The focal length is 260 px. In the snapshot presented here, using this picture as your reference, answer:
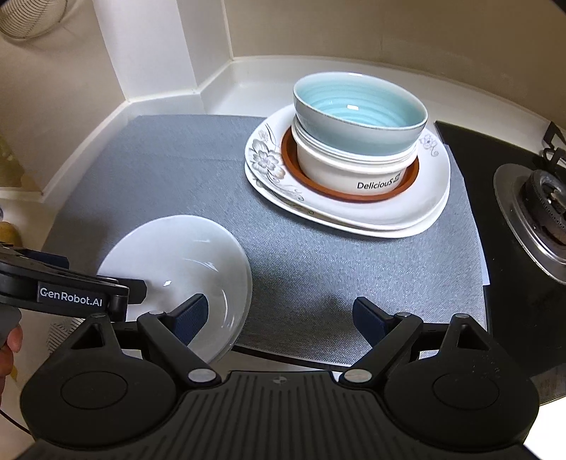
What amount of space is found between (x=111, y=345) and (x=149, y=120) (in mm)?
396

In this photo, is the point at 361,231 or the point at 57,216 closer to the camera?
the point at 361,231

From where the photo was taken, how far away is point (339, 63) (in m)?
0.37

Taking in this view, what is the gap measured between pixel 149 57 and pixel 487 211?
488 mm

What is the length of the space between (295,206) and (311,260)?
48 mm

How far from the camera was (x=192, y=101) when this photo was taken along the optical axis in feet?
1.10

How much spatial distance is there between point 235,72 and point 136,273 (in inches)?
16.11

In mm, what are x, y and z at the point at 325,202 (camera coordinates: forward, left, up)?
(225, -37, 31)

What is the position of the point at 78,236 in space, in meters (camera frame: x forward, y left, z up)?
(0.247, 0.243, 0.003)

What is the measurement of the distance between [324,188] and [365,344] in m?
0.13

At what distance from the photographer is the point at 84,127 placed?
0.28 m

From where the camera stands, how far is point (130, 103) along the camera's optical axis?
0.34 metres

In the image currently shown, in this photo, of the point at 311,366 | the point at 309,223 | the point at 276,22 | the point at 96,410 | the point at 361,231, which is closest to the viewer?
the point at 96,410

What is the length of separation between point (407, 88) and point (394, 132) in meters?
0.30

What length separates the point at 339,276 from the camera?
20.5 centimetres

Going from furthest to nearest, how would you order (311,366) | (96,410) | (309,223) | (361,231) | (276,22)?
(276,22) > (309,223) > (361,231) > (311,366) > (96,410)

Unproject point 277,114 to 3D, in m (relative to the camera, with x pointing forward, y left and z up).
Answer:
(0.282, 0.005, 0.143)

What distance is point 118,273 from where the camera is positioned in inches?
6.42

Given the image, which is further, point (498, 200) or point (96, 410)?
point (498, 200)

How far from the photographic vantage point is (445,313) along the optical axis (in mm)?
176

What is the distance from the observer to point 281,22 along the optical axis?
0.33 m

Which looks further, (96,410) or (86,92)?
(86,92)

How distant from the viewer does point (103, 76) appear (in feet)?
0.92
